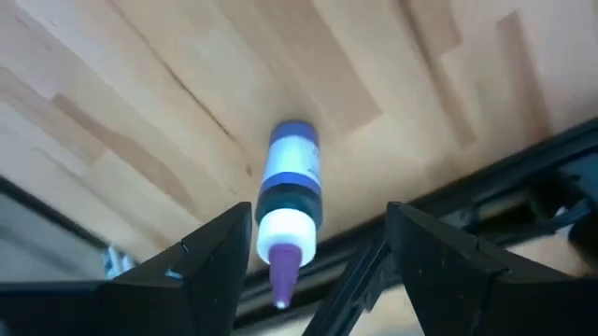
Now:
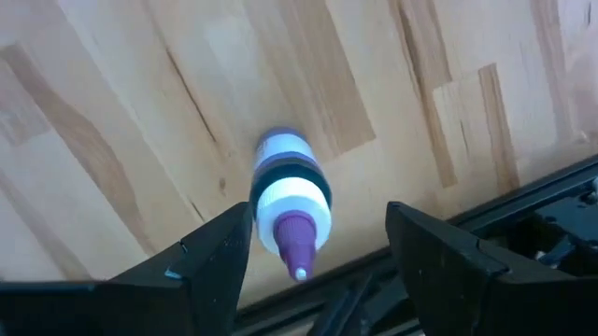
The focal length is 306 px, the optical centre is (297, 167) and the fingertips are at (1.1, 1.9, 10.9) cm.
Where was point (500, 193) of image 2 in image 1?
[527, 145]
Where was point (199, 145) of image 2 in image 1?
[222, 144]
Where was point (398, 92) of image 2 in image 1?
[401, 65]
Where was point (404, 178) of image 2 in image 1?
[416, 144]
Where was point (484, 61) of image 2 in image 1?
[503, 11]
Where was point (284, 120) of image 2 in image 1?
[290, 112]
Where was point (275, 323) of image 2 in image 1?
[308, 271]
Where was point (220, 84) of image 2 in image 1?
[223, 90]
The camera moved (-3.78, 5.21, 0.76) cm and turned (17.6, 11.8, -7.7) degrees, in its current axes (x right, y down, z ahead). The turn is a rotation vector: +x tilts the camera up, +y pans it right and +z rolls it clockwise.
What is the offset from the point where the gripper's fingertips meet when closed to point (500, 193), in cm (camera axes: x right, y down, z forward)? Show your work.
In image 1: (527, 145)
Lens distortion: small
With the camera's turn undone = (527, 145) rotated by (-17.6, -11.8, 7.7) degrees = (442, 262)
Parallax in y = 262 − 193 = 69 px
Pixels from centre = 262 − 167 = 95 px
Depth = (focal length × move down − pixels from centre × move ahead) / parallax = (306 × 5.21 − 95 × 0.76) / 69 = (1594.26 − 72.2) / 69 = 1522.06 / 69 = 22.1 cm
Right of the camera ≈ 14.9 cm
Down from the camera ≈ 1.9 cm
From the fingertips = (right, down, depth) − fingertips = (14.9, 1.9, 22.1) − (1.1, 1.9, 10.9) = (13.8, 0.0, 11.2) cm
If I closed now, would that point be between the fingertips? no
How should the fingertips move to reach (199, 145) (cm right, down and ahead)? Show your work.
In image 1: (222, 144)
Lens distortion: small
With the camera's turn undone = (222, 144) rotated by (-17.6, -11.8, 7.7) degrees = (146, 226)
Parallax in y = 226 − 145 = 81 px
Pixels from centre = 226 − 167 = 59 px
Depth = (focal length × move down − pixels from centre × move ahead) / parallax = (306 × 5.21 − 59 × 0.76) / 81 = (1594.26 − 44.84) / 81 = 1549.42 / 81 = 19.1 cm
Right of the camera = (x − centre x) × depth / focal length = (199 − 297) × 19.1 / 306 = -6.1 cm
Down from the camera = (y − centre y) × depth / focal length = (145 − 167) × 19.1 / 306 = -1.4 cm
From the fingertips = (right, down, depth) − fingertips = (-6.1, -1.4, 19.1) − (1.1, 1.9, 10.9) = (-7.2, -3.3, 8.2) cm
If I closed now, would that point be between the fingertips? no
